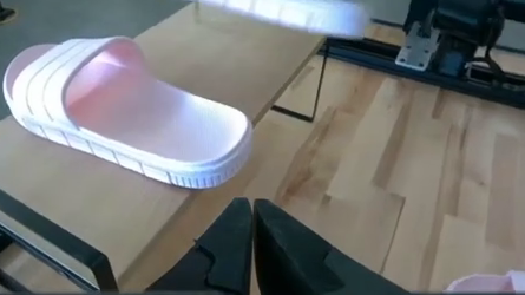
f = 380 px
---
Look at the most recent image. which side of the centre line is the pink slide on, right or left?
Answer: left
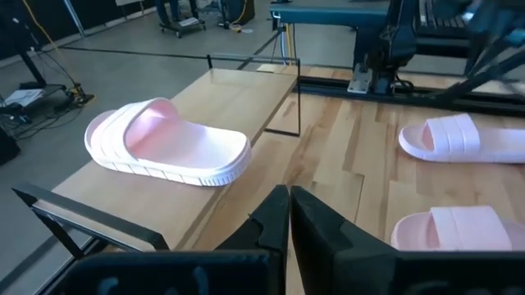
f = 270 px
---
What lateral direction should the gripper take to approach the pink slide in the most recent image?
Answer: left
